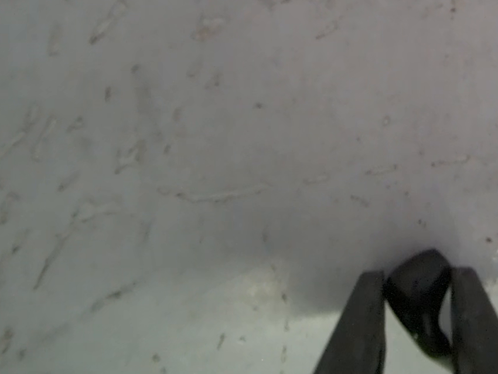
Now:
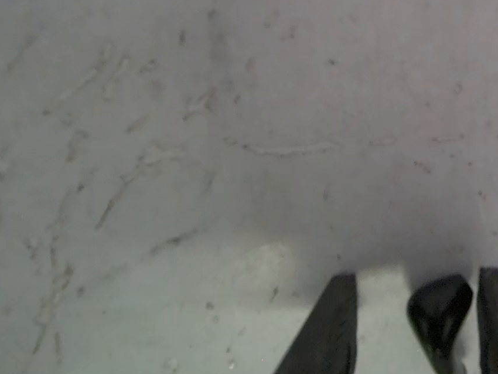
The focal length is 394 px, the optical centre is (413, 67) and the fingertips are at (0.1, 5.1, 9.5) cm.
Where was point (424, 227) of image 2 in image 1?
[366, 260]
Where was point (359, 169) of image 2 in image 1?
[296, 208]
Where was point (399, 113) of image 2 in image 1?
[330, 149]
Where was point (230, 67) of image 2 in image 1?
[158, 118]
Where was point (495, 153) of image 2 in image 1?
[430, 181]
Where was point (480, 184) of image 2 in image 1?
[418, 213]
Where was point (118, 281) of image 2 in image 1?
[59, 340]
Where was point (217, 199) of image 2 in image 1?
[155, 249]
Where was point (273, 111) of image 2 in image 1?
[204, 158]
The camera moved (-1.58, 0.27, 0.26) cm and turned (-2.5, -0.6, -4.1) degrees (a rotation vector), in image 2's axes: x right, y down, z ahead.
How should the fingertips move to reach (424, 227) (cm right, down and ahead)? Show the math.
Same point in image 1: (366, 260)
Lens distortion: small
Corrected for the turn = (366, 260) rotated by (2.5, 0.6, 4.1) degrees = (358, 235)
Parallax in x = 358 − 424 = -66 px
Pixels from centre = 358 − 413 = -55 px
Depth = (focal length × move right − pixels from centre × move ahead) / parallax = (394 × (-1.58) − (-55) × 0.26) / (-66) = (-622.52 − (-14.3)) / (-66) = -608.22 / (-66) = 9.2 cm
Right of the camera ≈ 0.3 cm
Down from the camera ≈ 3.5 cm
From the fingertips = (right, down, depth) − fingertips = (0.3, 3.5, 9.2) − (0.1, 5.1, 9.5) = (0.2, -1.6, -0.3) cm
Between the fingers? maybe
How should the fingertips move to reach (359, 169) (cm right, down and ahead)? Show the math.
Same point in image 1: (296, 208)
Lens distortion: small
Corrected for the turn = (296, 208) rotated by (2.5, 0.6, 4.1) degrees = (293, 180)
Parallax in x = 293 − 359 = -66 px
Pixels from centre = 293 − 413 = -120 px
Depth = (focal length × move right − pixels from centre × move ahead) / parallax = (394 × (-1.58) − (-120) × 0.26) / (-66) = (-622.52 − (-31.2)) / (-66) = -591.32 / (-66) = 9.0 cm
Right of the camera = (x − centre x) × depth / focal length = (359 − 413) × 9.0 / 394 = -1.2 cm
Down from the camera = (y − centre y) × depth / focal length = (169 − 67) × 9.0 / 394 = 2.3 cm
From the fingertips = (right, down, depth) − fingertips = (-1.2, 2.3, 9.0) − (0.1, 5.1, 9.5) = (-1.3, -2.8, -0.5) cm
Between the fingers? no
